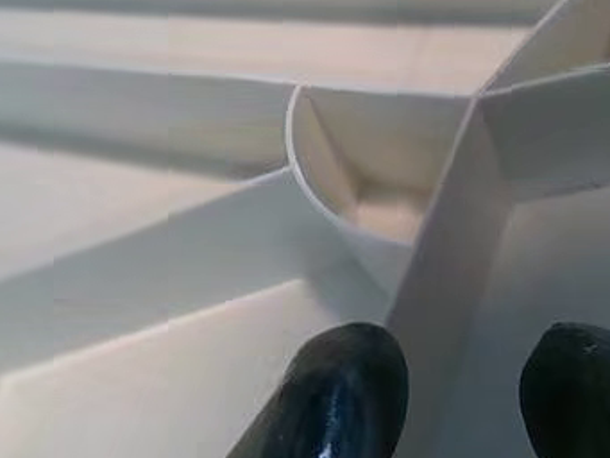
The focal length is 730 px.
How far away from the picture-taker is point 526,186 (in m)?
0.146

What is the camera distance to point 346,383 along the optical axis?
77mm

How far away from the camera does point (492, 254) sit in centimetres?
14.2

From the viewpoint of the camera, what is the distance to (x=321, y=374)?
0.078m

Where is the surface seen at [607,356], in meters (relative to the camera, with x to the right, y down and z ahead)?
(0.033, 0.014, 0.075)

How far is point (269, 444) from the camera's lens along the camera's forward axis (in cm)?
6.8

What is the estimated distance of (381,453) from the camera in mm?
81

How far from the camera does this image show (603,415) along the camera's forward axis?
0.228ft

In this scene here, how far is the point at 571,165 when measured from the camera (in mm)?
141

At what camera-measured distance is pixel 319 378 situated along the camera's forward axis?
77 millimetres
